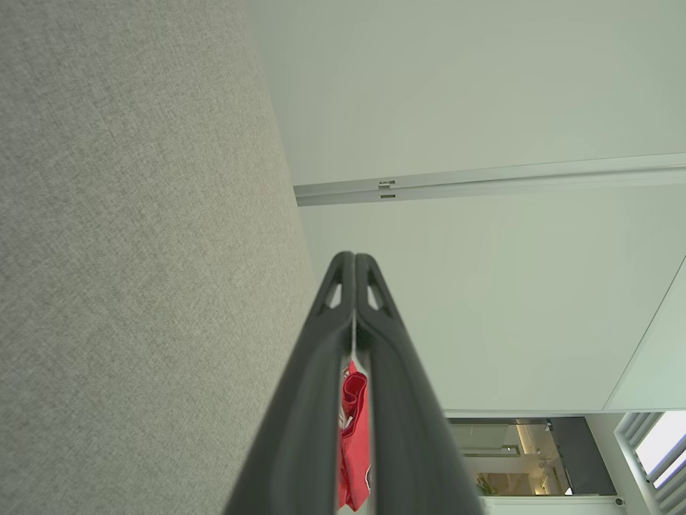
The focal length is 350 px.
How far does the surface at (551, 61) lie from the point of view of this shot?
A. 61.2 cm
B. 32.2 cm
A.
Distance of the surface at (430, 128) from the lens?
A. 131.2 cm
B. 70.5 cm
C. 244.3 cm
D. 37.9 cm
B.
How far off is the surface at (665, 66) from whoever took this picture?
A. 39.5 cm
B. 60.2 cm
B.
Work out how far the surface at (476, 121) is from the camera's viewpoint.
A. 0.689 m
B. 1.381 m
A.
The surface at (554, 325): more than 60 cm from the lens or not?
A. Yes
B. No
A.
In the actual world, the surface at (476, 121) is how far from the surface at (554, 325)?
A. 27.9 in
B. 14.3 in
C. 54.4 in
A.
